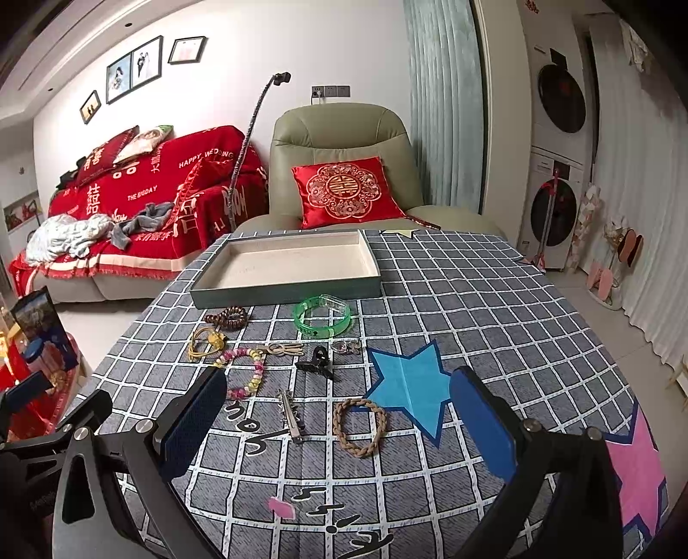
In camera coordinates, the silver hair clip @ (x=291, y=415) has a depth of 22 centimeters.
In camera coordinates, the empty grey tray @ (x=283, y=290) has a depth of 37 centimeters.
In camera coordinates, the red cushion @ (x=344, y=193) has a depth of 102 centimeters.
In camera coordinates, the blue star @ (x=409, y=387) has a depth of 25 centimeters.
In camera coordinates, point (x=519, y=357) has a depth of 26 centimeters.
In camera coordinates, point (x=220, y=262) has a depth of 49 centimeters.
